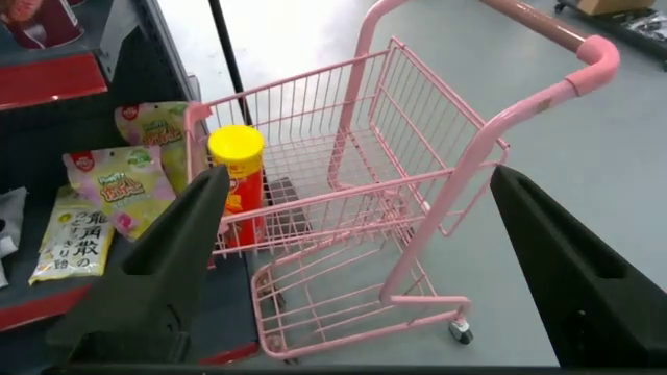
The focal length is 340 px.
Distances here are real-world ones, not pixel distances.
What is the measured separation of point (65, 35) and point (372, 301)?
1.027m

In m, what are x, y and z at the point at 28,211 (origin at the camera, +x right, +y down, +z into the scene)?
(-0.671, 0.049, 0.763)

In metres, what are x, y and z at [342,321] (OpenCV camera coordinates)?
(0.039, 0.418, 1.085)

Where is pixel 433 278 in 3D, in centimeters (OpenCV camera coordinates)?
(36.3, 31.5, 120.7)

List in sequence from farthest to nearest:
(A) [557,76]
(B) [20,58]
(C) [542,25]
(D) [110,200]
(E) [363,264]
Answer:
1. (A) [557,76]
2. (E) [363,264]
3. (D) [110,200]
4. (C) [542,25]
5. (B) [20,58]

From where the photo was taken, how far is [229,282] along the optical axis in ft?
3.446

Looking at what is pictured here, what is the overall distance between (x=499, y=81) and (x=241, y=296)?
194.6cm

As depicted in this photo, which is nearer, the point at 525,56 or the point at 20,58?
the point at 20,58

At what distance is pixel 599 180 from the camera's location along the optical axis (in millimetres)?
1510

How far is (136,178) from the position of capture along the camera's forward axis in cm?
61.3

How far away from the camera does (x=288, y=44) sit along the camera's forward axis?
230.5 centimetres

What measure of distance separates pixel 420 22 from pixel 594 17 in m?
1.156

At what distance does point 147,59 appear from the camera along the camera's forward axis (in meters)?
0.675

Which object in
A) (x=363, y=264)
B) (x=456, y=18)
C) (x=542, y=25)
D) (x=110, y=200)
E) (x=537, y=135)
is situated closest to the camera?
(x=542, y=25)

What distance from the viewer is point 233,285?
104.5 centimetres

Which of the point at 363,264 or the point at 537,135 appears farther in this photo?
the point at 537,135

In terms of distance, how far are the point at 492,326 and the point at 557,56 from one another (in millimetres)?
2002

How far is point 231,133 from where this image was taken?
44.1 centimetres

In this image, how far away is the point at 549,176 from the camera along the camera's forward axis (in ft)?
5.018

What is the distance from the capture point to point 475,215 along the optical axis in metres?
1.364

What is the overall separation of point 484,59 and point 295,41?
4.149ft

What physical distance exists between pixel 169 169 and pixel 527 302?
117.1 centimetres

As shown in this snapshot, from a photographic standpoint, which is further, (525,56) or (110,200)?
(525,56)
